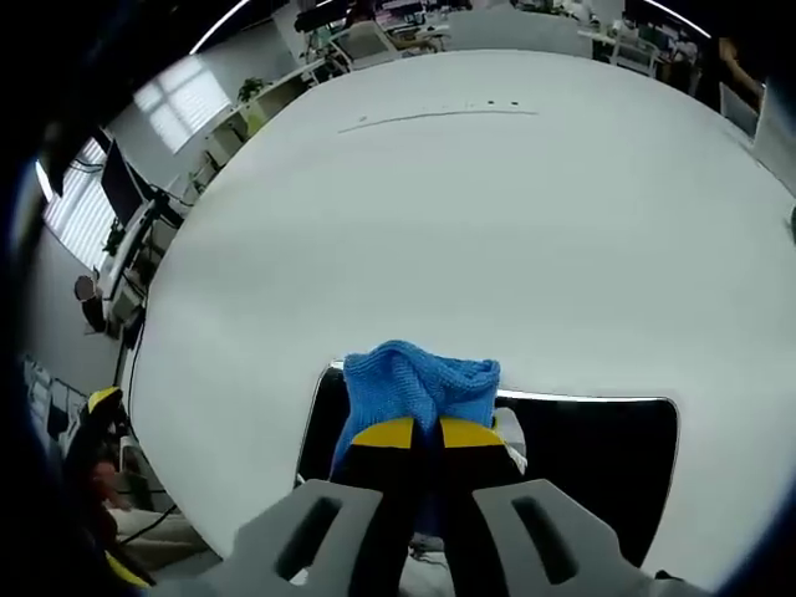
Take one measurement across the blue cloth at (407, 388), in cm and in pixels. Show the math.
Physical span ≈ 3.8 cm
Opposite edges: (394, 340), (417, 423)
Apparent span = √((417 - 394)² + (423 - 340)²) = 86 px
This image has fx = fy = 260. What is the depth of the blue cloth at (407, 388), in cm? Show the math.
Distance = focal length · physical span / apparent span = 260 · 3.8 / 86 = 11.5 cm
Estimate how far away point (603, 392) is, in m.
0.112
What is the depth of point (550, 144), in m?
0.213
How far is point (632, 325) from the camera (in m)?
0.123
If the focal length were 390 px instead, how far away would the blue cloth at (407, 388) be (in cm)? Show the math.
Distance = focal length · physical span / apparent span = 390 · 3.8 / 86 = 17.2 cm
